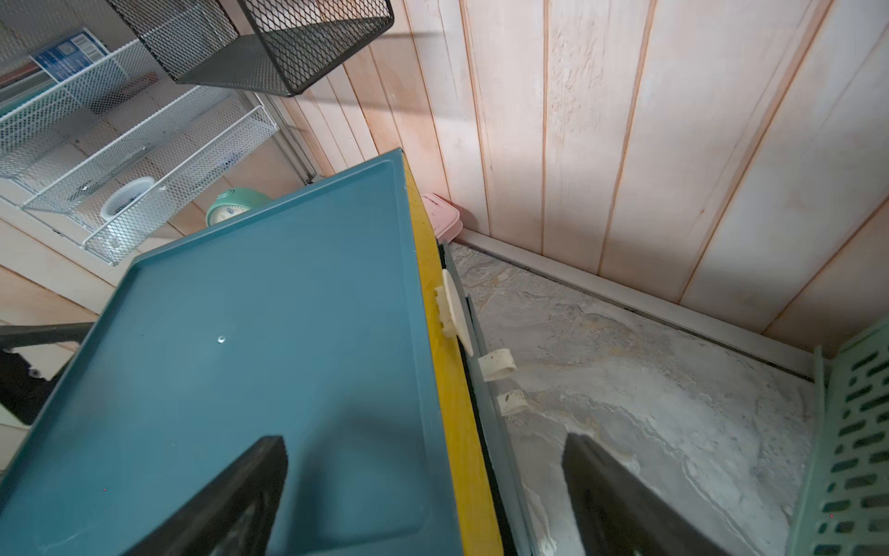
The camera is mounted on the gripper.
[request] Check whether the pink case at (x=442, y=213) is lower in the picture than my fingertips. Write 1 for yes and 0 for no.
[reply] 0.
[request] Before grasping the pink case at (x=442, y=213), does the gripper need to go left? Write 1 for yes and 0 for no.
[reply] 0
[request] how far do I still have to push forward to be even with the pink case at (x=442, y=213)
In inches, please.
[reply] 15 in or so.
